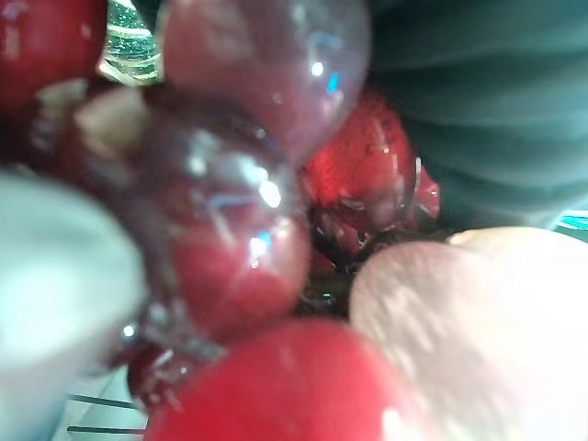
(1) Depth reading at the point at <33, 373>? Use centimeters.
Solution: 6.1 centimeters
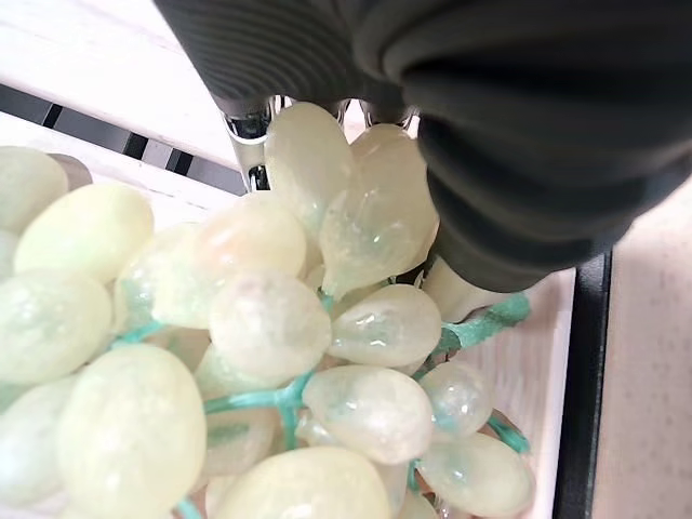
(2) Depth reading at the point at <131, 191>? Use centimeters.
Solution: 9.6 centimeters
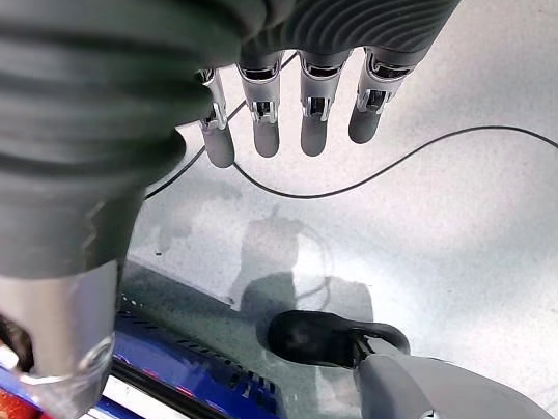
(3) Depth reading at the point at <406, 386>? Use centimeters.
Solution: 19.1 centimeters
